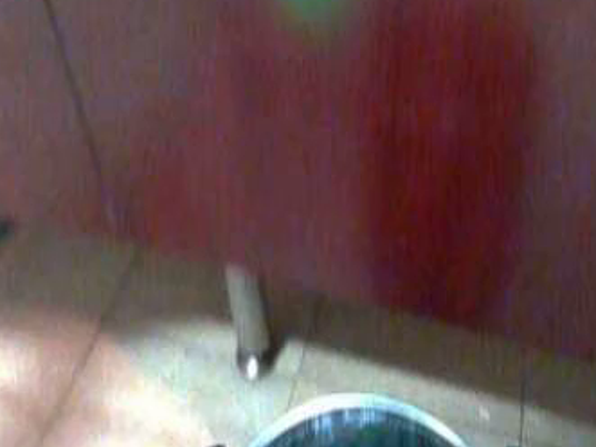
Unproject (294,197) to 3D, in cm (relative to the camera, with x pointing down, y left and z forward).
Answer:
(-1.8, 0.2, 58.0)

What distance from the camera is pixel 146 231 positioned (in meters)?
0.677

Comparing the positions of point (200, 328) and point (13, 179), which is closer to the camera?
point (13, 179)

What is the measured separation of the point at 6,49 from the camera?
0.590 m

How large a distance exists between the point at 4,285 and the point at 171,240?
0.418 meters

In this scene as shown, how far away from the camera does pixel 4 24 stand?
1.886 ft

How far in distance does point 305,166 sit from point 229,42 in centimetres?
10.9

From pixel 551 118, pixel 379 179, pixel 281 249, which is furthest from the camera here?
pixel 281 249

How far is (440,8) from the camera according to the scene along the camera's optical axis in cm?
43.6

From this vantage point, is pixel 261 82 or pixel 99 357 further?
pixel 99 357

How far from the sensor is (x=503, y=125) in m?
0.468

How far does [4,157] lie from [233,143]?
0.284 meters

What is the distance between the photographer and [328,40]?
480 mm

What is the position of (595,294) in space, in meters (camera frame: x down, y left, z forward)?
(0.050, -0.277, 0.526)

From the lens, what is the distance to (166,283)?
3.036 feet

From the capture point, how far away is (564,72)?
43.1cm

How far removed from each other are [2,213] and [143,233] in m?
0.190

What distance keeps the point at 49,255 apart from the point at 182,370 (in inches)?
11.77

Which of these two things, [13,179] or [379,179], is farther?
[13,179]

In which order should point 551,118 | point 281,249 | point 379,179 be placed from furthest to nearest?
point 281,249
point 379,179
point 551,118

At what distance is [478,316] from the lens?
1.914ft

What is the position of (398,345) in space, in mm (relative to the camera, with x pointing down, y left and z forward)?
(132, -146, 832)

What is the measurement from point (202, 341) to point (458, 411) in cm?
36.9
